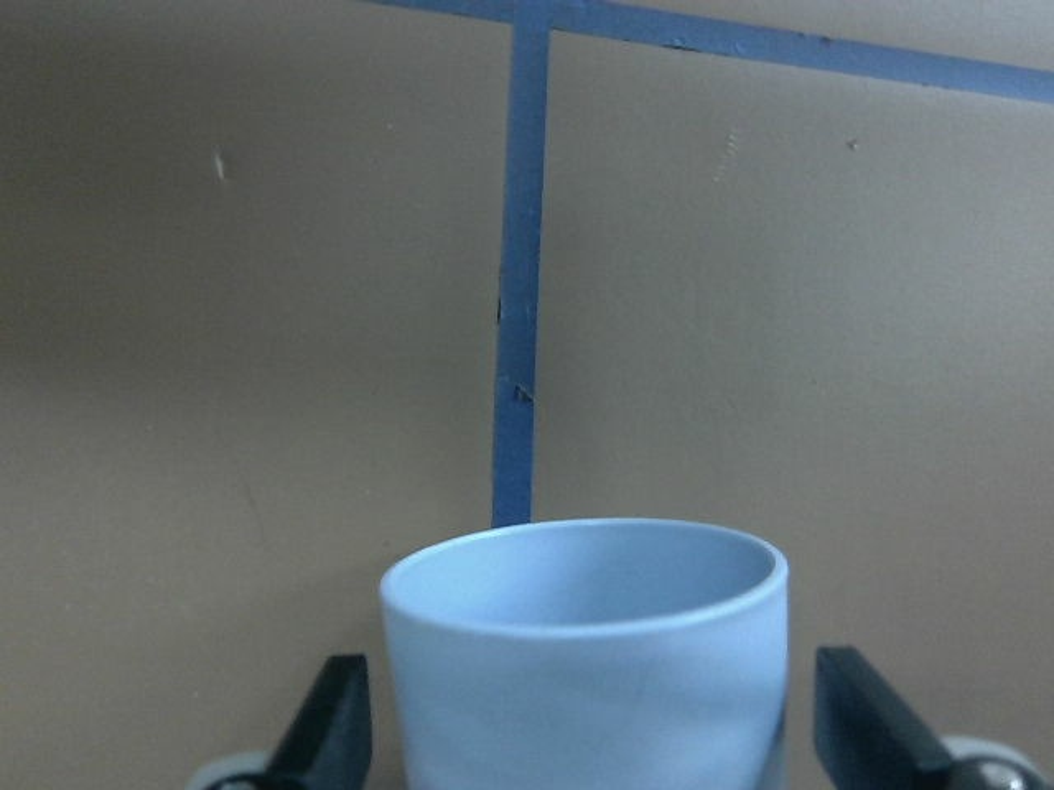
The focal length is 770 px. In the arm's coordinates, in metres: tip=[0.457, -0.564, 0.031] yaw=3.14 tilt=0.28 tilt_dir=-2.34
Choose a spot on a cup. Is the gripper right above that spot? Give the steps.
Cup: pixel (583, 654)
Going straight down, the gripper lands at: (587, 672)
Gap right in the image: about -0.009 m
Gap up in the image: about 0.011 m
Image right, in the arm's axes = (cos(yaw), sin(yaw)) = (cos(3.14), sin(3.14)) = (-1.000, 0.002)
Image up, in the arm's axes = (-sin(yaw), cos(yaw)) = (-0.002, -1.000)
Move = gap right * image right + gap up * image up = -0.009 * (-1.000, 0.002) + 0.011 * (-0.002, -1.000) = (0.009, -0.011) m
Goal = tip + move = (0.457, -0.564) + (0.009, -0.011) = (0.466, -0.575) m
Distance to move = sqrt(0.009^2 + (-0.011)^2) = 0.014 m
Lined up (within 0.02 m)? 0.014 < 0.02, so yes
